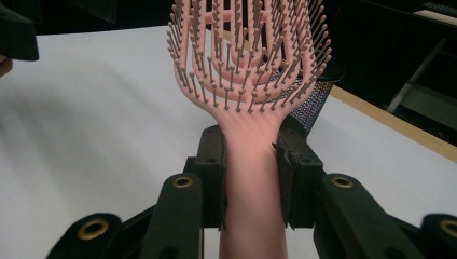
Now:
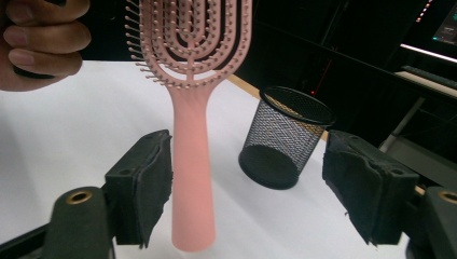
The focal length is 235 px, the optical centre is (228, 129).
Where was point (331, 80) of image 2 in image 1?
[341, 29]
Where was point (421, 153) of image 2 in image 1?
[440, 100]
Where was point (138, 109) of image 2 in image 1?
[131, 82]
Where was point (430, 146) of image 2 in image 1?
[450, 91]
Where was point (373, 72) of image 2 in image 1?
[388, 15]
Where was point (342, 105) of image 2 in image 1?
[353, 56]
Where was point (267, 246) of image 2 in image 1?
hidden
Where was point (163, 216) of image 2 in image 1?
hidden
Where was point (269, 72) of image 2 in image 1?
hidden
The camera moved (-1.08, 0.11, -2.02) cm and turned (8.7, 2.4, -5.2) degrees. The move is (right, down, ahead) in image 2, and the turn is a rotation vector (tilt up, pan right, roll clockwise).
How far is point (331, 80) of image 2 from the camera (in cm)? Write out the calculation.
In image 1: (341, 29)
Lens distortion: small
Corrected for the turn = (341, 29) rotated by (-8.7, -2.4, 5.2) degrees = (331, 80)
Disparity in x = 331 − 331 = 0 px, too small to triangulate
Estimated depth ≈ 176.7 cm
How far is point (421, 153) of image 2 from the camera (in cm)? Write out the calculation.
In image 1: (440, 100)
Lens distortion: small
Corrected for the turn = (440, 100) rotated by (-8.7, -2.4, 5.2) degrees = (423, 154)
Disparity in x = 423 − 421 = 2 px, too small to triangulate
Estimated depth ≈ 138.5 cm
